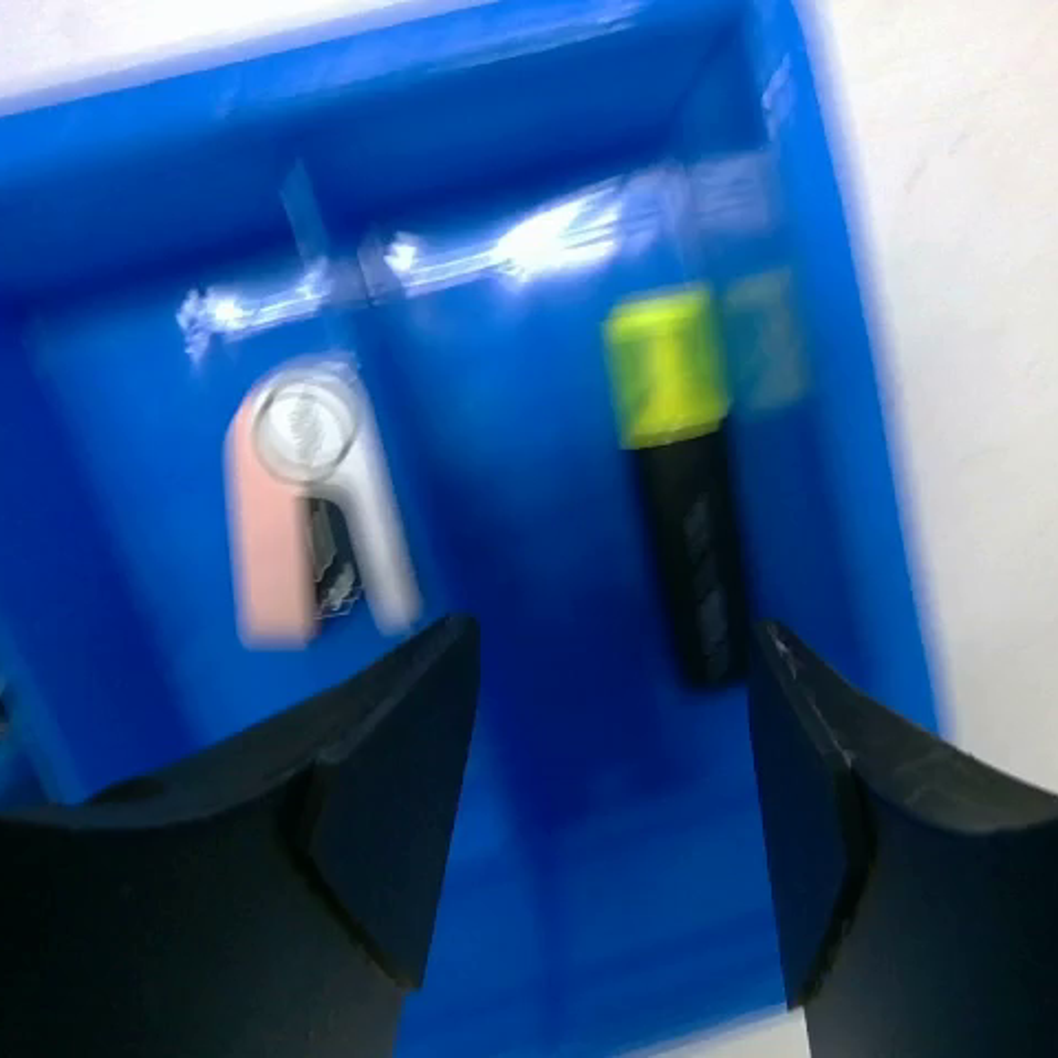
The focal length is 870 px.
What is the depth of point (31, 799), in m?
0.187
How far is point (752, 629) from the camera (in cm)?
14.3
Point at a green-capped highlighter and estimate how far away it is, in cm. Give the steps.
Location: (664, 347)
Endpoints: (653, 294), (720, 682)
Size in the image = √((720 − 653)² + (682 − 294)²) = 394 px
Real size ≈ 10.1 cm
Distance = focal length × real size / size in the image = 870 × 10.1 / 394 = 22.3 cm
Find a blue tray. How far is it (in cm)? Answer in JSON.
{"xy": [635, 144], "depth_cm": 20.7}
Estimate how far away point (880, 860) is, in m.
0.063
